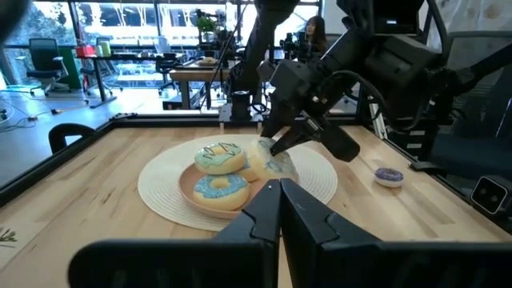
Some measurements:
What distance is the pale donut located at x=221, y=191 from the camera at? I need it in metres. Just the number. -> 0.37
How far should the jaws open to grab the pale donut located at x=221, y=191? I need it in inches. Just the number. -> 3
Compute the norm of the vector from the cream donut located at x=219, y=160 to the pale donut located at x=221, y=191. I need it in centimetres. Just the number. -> 5
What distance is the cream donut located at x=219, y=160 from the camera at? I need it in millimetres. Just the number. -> 400
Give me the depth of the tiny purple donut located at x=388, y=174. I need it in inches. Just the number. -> 18
